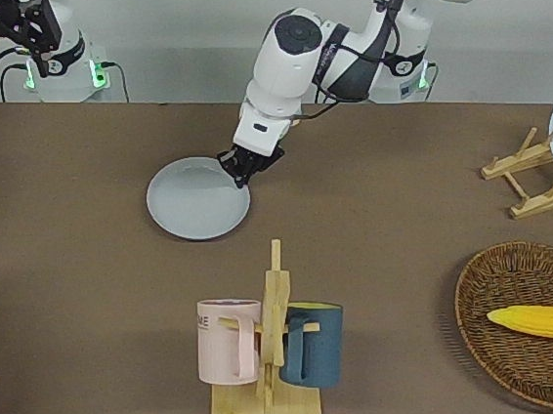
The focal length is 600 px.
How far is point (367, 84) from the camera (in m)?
0.919
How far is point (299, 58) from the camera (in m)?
0.838
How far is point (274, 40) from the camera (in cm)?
84.5
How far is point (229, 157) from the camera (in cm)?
103.1
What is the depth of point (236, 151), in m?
1.021
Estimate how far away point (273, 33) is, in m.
0.847
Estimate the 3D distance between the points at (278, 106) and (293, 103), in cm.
2.5
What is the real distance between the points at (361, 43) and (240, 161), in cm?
28.2
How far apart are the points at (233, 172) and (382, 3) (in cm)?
37.0
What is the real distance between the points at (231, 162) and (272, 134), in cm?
13.7
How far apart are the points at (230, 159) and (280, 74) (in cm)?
22.0
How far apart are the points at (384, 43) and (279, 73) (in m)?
0.179
